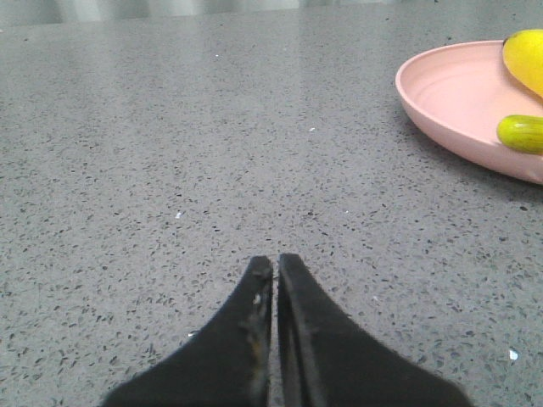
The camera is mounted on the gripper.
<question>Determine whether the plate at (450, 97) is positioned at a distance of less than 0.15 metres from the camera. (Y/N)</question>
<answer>N.</answer>
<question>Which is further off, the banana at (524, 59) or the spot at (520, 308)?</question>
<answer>the banana at (524, 59)</answer>
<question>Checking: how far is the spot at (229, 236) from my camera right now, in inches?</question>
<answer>8.1 inches from the camera.</answer>
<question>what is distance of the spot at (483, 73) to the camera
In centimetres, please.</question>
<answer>Approximately 34.3 centimetres.</answer>
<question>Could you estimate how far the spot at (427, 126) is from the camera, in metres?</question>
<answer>That's 0.246 metres.</answer>
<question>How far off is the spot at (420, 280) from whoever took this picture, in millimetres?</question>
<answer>Close to 177 millimetres.</answer>
